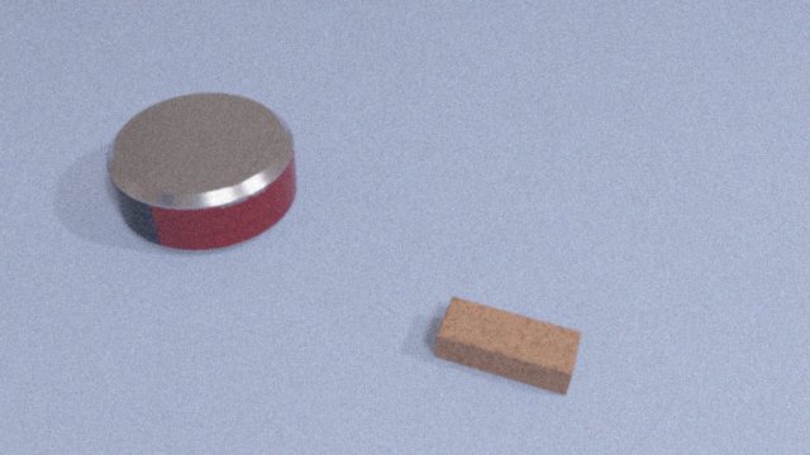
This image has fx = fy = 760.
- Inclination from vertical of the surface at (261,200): 0 deg
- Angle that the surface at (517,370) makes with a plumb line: 0 deg
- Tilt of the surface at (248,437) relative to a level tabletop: 0 deg
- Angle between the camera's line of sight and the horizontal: 44 deg
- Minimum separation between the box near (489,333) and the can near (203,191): 4 inches
